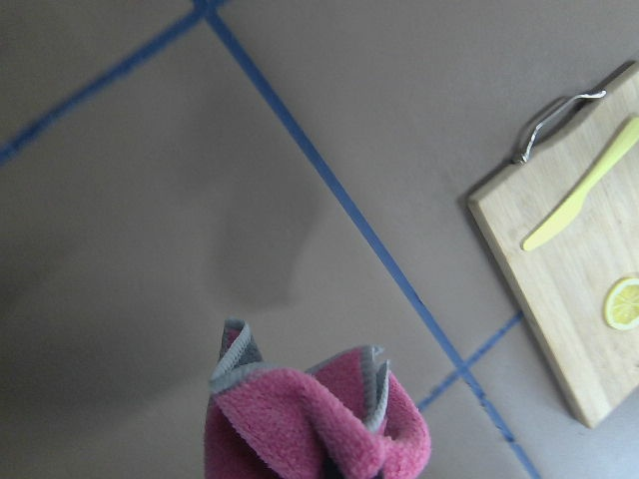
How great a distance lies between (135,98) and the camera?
1.064 feet

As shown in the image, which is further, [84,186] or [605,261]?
[605,261]

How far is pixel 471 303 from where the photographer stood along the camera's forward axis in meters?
0.455

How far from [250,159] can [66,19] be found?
0.490 feet

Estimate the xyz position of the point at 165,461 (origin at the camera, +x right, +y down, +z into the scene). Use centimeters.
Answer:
(-12.8, 18.2, 38.5)

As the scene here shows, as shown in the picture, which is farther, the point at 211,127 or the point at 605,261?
the point at 605,261

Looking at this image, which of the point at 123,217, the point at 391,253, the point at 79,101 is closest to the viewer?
the point at 79,101

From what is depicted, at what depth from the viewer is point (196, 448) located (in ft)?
1.285

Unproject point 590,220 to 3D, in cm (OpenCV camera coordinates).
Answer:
(26.9, -2.2, 46.1)

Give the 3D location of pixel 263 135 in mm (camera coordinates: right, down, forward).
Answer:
(-44, -82, 358)

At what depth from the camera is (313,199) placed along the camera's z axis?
381mm

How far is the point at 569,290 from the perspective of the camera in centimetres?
47.2

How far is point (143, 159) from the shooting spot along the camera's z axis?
0.334 metres

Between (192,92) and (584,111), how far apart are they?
1.184 ft

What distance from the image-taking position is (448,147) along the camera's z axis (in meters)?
0.412

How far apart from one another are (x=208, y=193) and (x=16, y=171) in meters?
0.126

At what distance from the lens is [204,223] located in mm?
357

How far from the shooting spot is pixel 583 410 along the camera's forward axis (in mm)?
517

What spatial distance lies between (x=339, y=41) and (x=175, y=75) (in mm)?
129

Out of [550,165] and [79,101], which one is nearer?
[79,101]

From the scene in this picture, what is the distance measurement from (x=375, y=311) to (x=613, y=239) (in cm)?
26.6

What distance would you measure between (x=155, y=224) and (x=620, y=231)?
17.81 inches

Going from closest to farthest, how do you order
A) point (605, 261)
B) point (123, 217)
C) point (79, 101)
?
1. point (79, 101)
2. point (123, 217)
3. point (605, 261)
